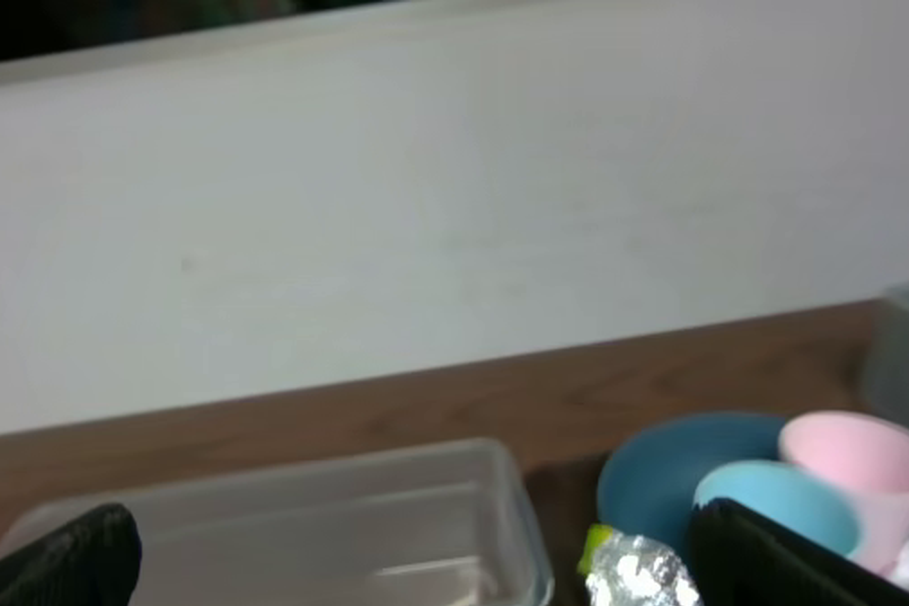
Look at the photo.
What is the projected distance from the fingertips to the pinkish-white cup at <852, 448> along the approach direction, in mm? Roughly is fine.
around 213 mm
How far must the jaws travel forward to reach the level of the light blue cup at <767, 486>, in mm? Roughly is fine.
around 187 mm
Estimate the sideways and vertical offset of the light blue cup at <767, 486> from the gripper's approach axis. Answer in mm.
right by 202 mm, then down by 157 mm
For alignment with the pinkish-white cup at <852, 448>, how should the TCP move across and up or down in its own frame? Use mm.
right by 266 mm, then down by 151 mm
